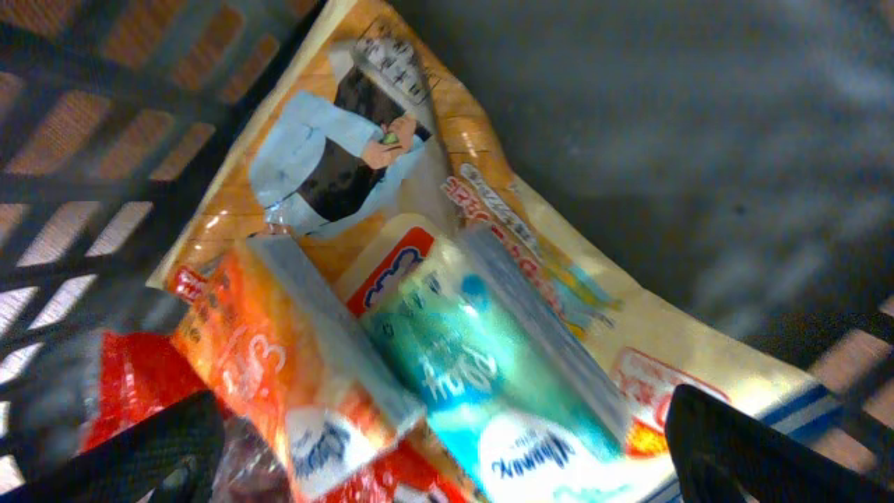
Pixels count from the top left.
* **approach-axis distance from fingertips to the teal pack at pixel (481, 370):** 1 in
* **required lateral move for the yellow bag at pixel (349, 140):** Left
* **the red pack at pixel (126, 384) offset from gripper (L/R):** Left by 4 in
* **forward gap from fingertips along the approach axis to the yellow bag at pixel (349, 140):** 3 in
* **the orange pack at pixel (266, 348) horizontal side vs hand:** Left
